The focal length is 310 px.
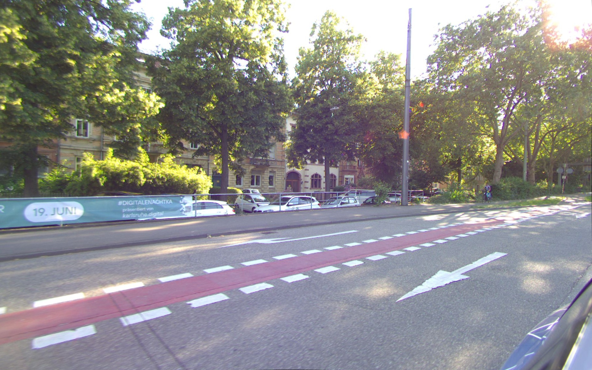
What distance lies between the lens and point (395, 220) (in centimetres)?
1234

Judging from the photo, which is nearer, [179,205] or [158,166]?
[179,205]

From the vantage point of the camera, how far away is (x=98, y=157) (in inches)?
1090

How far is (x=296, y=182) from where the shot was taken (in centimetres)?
4492

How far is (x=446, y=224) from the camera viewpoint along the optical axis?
11234 millimetres

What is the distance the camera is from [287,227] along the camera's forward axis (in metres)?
10.3

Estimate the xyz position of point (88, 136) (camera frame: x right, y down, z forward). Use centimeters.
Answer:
(-1806, -381, 2713)

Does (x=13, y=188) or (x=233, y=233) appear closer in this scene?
(x=233, y=233)

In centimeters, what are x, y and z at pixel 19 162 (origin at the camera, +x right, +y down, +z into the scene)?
(-1264, -85, 1422)

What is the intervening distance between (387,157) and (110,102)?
28647 millimetres

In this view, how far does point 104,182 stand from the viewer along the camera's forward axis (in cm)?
2175

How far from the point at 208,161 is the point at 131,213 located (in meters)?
25.4

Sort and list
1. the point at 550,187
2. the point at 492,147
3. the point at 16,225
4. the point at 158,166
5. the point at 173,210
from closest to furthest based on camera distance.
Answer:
1. the point at 16,225
2. the point at 173,210
3. the point at 158,166
4. the point at 550,187
5. the point at 492,147

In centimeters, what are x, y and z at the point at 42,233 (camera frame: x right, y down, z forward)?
(-643, 129, 788)

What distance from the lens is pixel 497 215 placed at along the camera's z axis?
14.8m

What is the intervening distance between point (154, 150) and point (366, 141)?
858 inches

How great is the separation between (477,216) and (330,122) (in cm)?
1481

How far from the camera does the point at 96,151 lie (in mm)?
27542

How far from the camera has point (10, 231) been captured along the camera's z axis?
7858 millimetres

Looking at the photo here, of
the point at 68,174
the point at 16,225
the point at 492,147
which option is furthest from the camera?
the point at 492,147

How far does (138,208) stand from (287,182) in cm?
3343

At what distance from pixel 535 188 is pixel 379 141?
22.3 metres

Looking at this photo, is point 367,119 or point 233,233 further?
point 367,119
